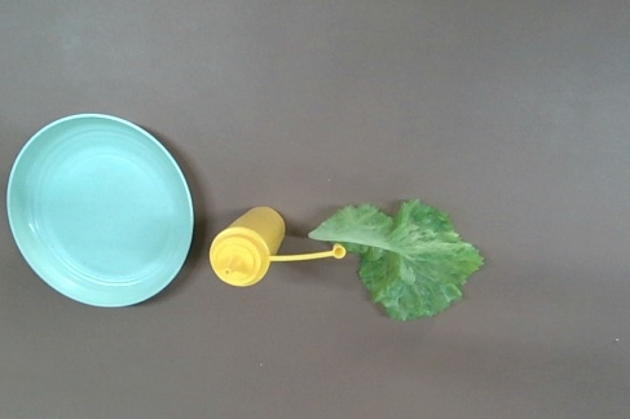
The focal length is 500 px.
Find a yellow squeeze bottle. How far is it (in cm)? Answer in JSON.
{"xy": [245, 248], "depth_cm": 37.7}
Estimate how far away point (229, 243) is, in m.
0.38
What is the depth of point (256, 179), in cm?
51.4
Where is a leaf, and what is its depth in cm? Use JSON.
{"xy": [417, 265], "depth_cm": 50.2}
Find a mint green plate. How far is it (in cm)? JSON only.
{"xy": [101, 214], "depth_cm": 53.2}
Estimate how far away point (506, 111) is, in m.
0.48
